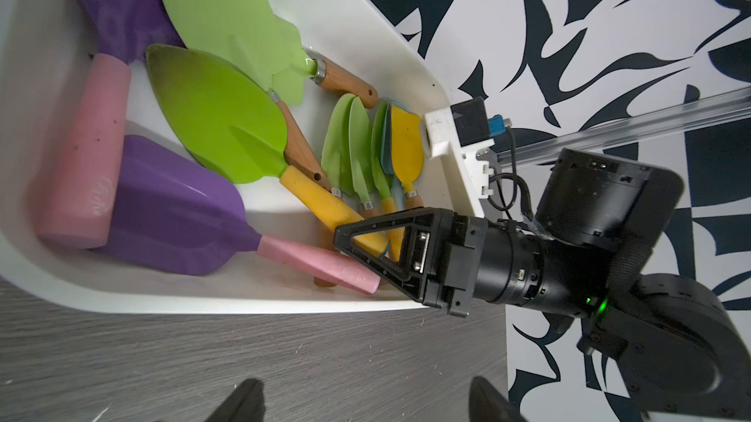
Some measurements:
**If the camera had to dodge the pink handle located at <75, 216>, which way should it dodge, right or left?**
right

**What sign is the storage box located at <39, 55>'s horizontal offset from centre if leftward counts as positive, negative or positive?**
positive

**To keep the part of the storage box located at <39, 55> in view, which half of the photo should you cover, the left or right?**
right

